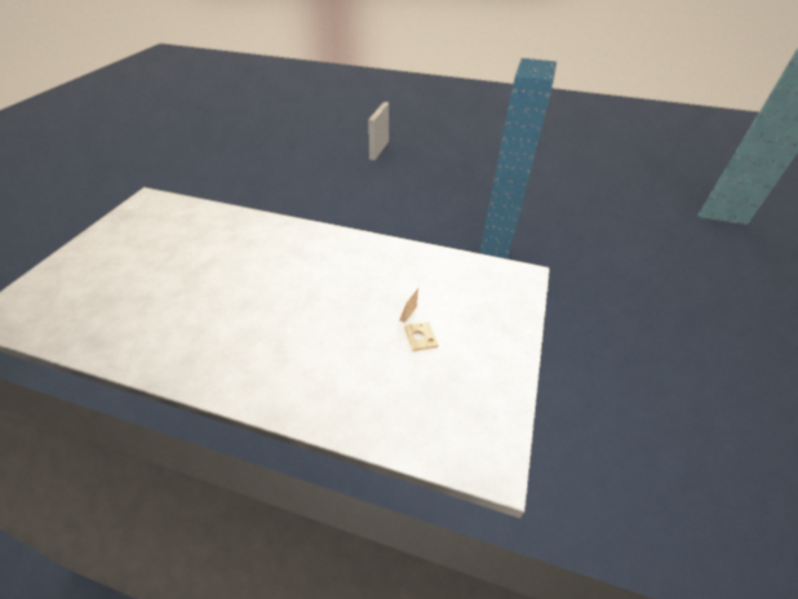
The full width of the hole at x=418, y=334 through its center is 2.6 centimetres.
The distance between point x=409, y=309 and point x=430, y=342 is 8.9 centimetres.
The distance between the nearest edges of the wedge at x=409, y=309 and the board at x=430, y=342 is 1.4 centimetres.
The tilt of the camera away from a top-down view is 46°.
